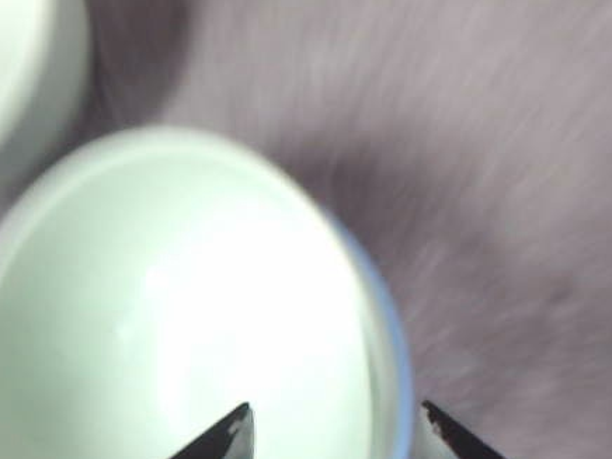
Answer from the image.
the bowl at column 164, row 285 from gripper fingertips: 11 cm
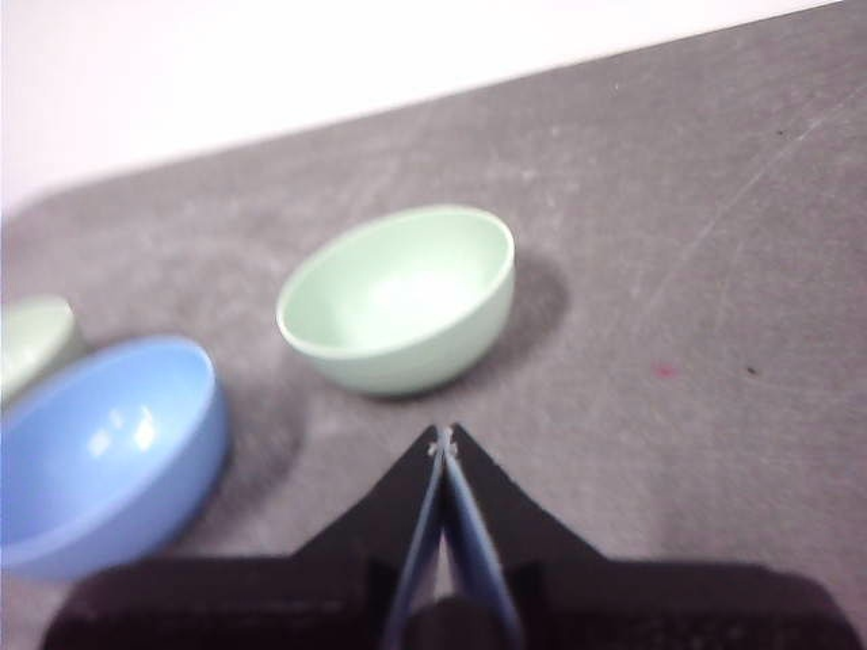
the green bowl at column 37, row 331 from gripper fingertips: 43 cm
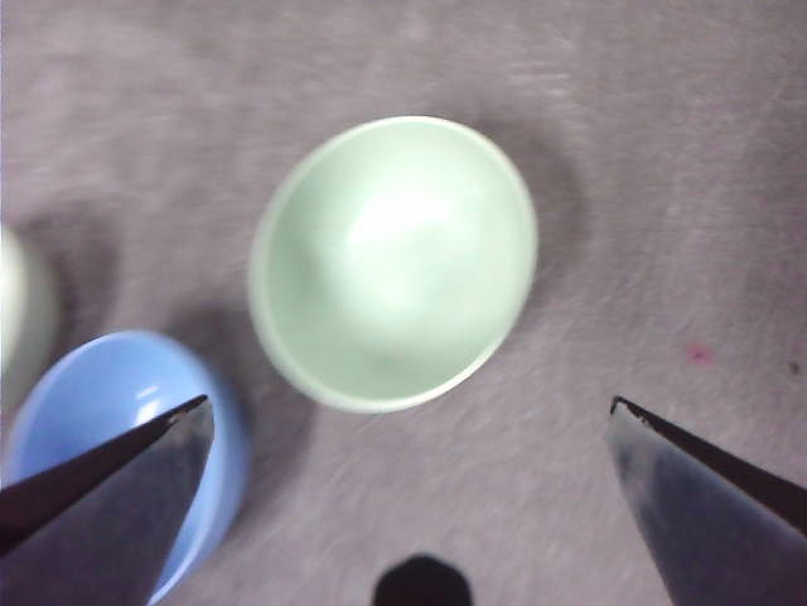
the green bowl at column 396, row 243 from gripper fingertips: 19 cm
